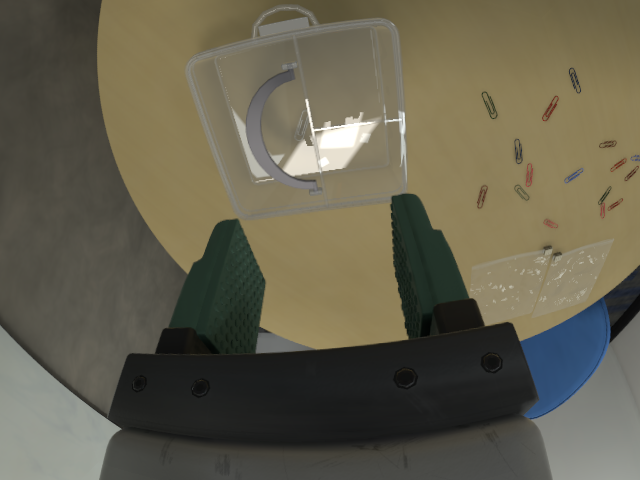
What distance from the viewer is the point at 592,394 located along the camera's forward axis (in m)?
1.646

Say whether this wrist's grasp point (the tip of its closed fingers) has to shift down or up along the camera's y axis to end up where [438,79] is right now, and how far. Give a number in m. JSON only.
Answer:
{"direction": "up", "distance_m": 0.131}

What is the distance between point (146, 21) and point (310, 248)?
10.80 inches

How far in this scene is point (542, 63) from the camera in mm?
210

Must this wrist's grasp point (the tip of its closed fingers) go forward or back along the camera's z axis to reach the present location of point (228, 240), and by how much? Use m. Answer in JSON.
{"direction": "back", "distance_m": 0.019}

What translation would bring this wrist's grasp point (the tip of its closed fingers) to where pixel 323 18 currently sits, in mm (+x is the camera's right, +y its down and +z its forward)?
(2, -164, 72)

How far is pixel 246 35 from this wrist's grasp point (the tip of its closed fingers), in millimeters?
184

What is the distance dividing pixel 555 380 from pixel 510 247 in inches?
17.64

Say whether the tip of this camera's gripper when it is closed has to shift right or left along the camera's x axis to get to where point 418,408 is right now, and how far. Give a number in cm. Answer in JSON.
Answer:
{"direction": "right", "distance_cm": 1.7}

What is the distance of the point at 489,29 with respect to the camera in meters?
0.199

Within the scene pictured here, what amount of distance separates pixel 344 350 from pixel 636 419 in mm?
3064

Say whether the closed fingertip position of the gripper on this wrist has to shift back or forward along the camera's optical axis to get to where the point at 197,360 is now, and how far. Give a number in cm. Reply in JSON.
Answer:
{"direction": "back", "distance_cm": 6.2}

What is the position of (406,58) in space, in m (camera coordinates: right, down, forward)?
(0.067, -0.141, 0.222)

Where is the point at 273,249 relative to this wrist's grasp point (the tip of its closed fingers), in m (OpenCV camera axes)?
(-0.051, 0.009, 0.225)

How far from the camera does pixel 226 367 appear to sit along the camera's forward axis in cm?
6.7

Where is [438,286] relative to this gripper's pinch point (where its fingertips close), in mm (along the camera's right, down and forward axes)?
(30, 10, -51)

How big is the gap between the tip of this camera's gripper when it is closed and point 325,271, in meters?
0.250

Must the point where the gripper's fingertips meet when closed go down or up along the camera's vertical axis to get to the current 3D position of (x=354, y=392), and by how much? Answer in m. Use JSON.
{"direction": "down", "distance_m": 0.028}

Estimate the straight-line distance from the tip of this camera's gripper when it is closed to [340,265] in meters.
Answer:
0.243

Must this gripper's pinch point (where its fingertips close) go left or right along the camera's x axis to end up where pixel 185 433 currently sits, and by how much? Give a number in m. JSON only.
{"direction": "left", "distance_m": 0.029}
